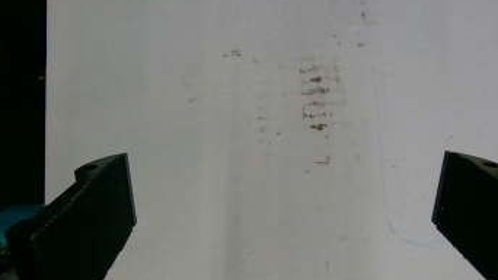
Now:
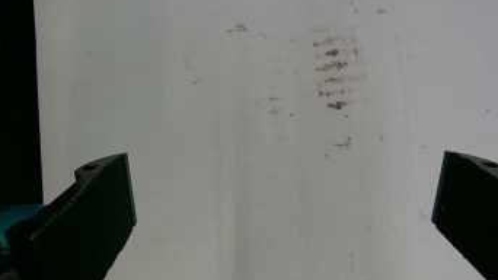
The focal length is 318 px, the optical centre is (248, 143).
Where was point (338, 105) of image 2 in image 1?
[320, 127]
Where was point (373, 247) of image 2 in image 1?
[346, 256]
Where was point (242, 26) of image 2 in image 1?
[236, 52]
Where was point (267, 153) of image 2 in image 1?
[254, 167]
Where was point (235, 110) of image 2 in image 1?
[227, 126]
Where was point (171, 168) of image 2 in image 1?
[166, 177]
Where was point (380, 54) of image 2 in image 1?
[359, 83]
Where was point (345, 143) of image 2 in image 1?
[325, 161]
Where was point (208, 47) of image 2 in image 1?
[205, 69]
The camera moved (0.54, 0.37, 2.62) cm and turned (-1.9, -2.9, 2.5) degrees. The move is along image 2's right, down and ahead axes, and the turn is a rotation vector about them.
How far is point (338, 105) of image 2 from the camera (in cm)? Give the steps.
Same point in image 1: (320, 127)
Lens distortion: small
With the camera's turn undone = (320, 127) rotated by (1.9, 2.9, -2.5) degrees = (336, 113)
Shift in y = 113 - 105 = 8 px, too small to triangulate
Depth ~ 27.0 cm
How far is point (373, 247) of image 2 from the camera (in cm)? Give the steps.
Same point in image 1: (346, 256)
Lens distortion: small
With the camera's turn undone = (346, 256) rotated by (1.9, 2.9, -2.5) degrees = (367, 241)
Shift in x = 367 - 373 = -6 px, too small to triangulate
Depth ~ 26.4 cm
